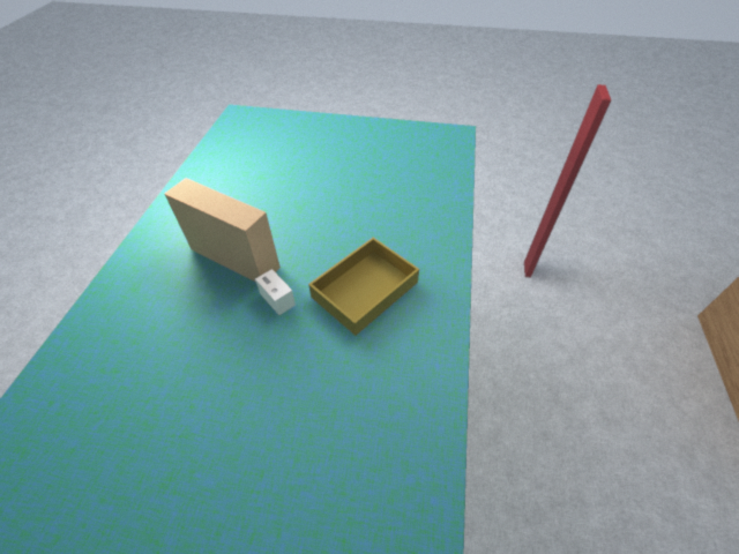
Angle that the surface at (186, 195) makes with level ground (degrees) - 1°
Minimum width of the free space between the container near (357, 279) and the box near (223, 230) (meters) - 0.125 m
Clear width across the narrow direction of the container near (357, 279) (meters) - 0.147 m
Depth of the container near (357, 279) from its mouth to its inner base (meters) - 0.047 m
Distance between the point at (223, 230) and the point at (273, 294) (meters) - 0.186 m
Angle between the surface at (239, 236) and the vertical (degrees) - 1°
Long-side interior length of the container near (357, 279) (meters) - 0.208 m
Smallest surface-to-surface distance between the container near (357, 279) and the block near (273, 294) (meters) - 0.042 m
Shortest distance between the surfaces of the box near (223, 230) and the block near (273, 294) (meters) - 0.017 m
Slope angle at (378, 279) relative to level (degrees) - 0°
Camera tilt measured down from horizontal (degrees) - 50°
